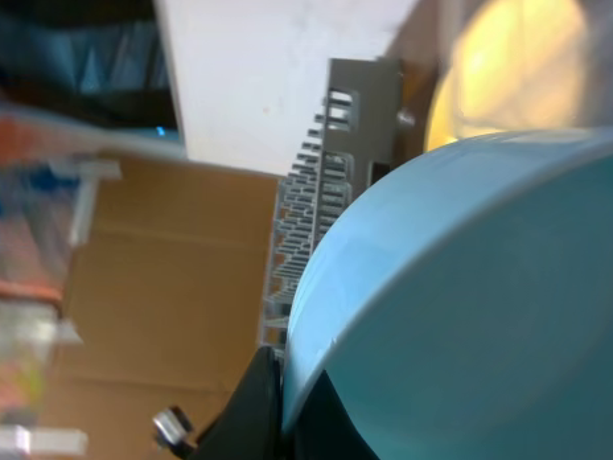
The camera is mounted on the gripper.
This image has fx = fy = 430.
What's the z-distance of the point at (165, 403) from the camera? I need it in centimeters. 105.0
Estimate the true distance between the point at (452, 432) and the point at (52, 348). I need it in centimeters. 115.1
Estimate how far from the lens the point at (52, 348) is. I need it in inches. 41.0
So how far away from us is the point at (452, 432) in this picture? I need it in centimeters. 14.9
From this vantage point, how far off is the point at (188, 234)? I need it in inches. 44.9
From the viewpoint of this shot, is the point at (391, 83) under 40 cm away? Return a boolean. false
